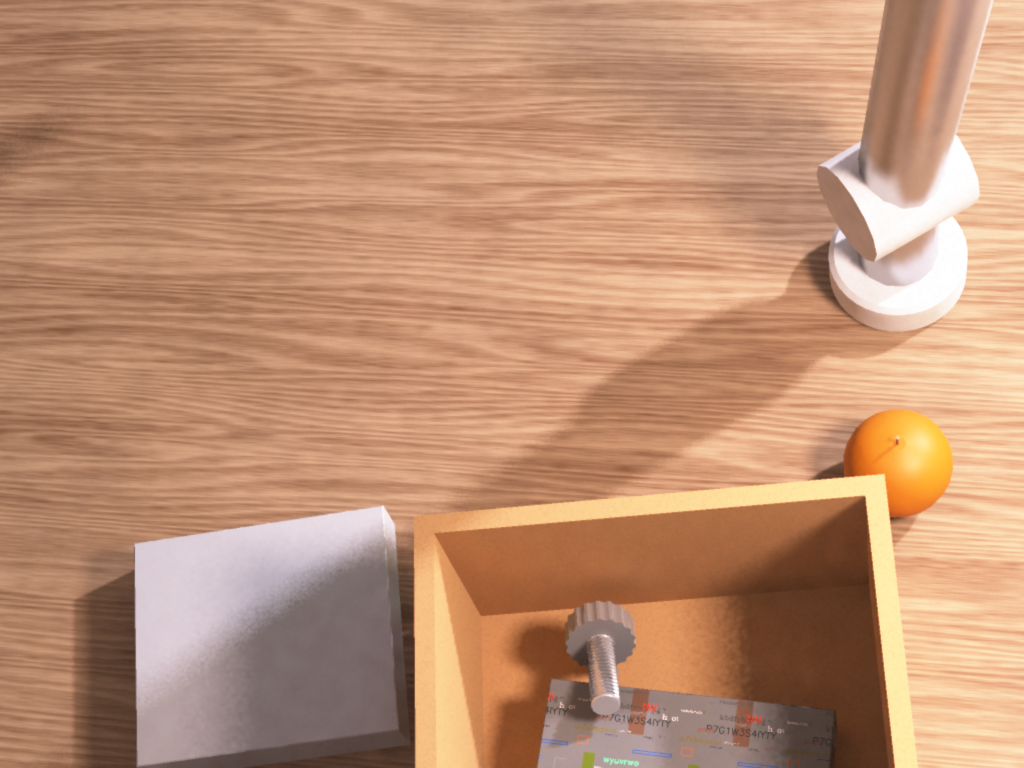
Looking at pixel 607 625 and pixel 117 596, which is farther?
pixel 117 596

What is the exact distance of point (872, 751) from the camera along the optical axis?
4.534 feet

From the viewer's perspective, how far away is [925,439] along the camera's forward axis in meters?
1.403

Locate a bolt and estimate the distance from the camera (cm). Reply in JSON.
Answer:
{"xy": [601, 649], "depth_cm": 138.1}

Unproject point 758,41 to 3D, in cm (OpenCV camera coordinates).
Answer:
(19.6, -27.2, 163.8)

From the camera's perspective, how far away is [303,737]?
4.645 feet

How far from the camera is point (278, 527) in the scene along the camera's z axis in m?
1.486

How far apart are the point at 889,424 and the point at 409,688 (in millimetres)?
384

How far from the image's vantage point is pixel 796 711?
1352mm

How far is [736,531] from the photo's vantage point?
4.372 ft

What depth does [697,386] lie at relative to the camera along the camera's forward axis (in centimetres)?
152.0

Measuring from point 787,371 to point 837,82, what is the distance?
0.251 meters

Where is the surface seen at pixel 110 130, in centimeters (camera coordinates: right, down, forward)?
(-33.3, -21.0, 170.8)

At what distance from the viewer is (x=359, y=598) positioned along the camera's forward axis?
145.2cm

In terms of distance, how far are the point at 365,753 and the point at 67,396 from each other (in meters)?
0.385

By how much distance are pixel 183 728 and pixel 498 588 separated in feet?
0.791

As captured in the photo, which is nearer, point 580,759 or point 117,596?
point 580,759
